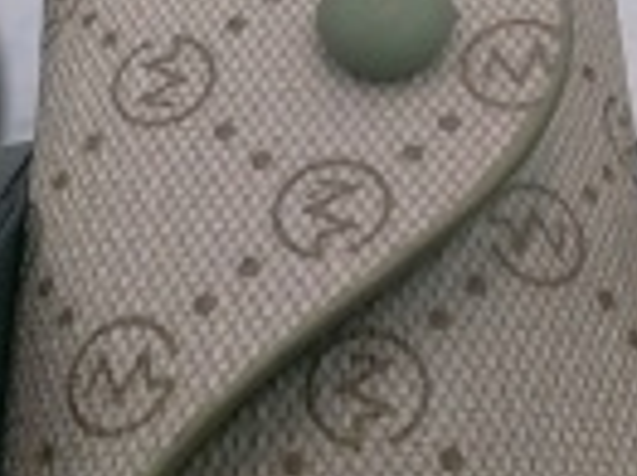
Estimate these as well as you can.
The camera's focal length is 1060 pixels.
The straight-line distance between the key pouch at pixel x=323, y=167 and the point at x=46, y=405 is 0.025 meters.
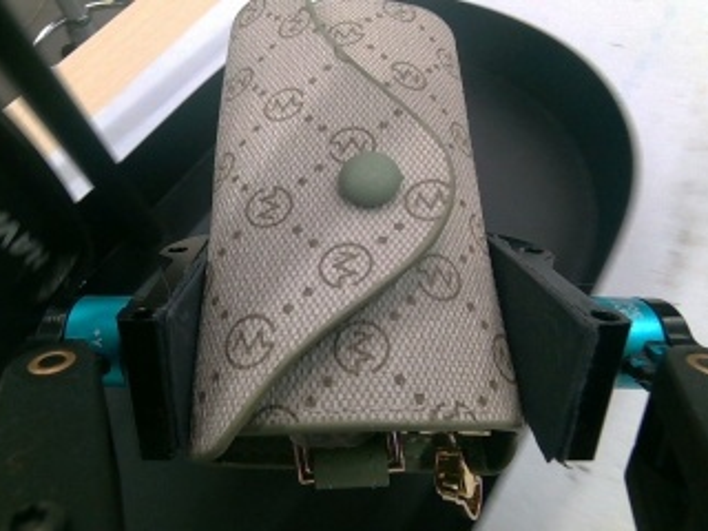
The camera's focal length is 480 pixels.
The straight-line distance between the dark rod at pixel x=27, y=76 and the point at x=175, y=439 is 0.096 meters.
